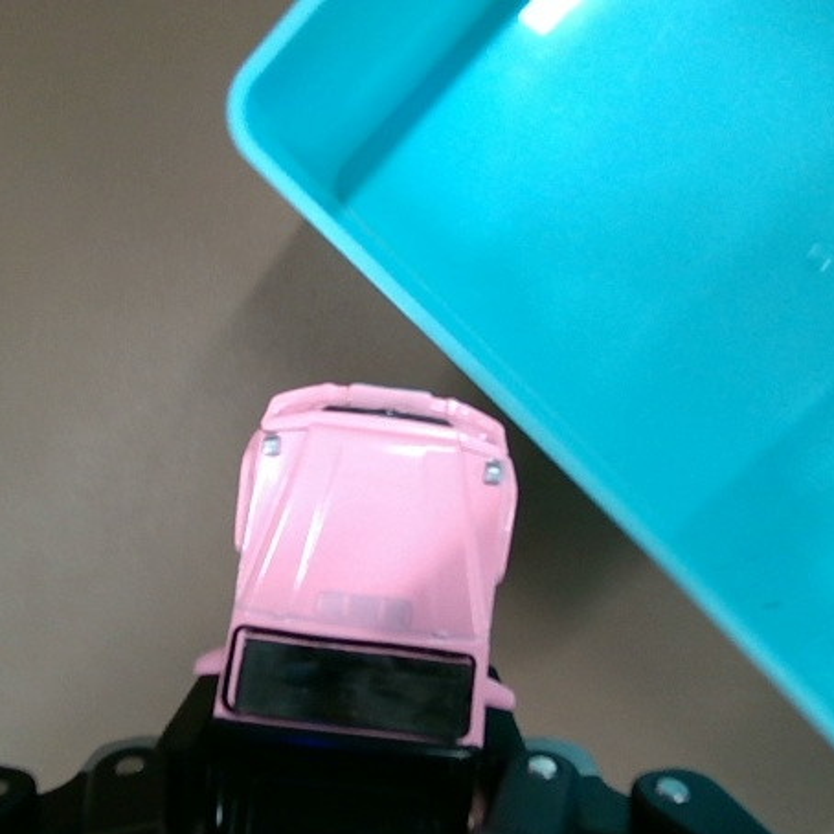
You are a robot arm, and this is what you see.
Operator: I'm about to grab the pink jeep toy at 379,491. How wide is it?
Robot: Best guess: 5.0 cm.
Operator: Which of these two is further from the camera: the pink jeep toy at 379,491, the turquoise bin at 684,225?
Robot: The more distant is the turquoise bin.
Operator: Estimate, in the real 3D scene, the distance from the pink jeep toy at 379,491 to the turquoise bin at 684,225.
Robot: Best guess: 19.1 cm.
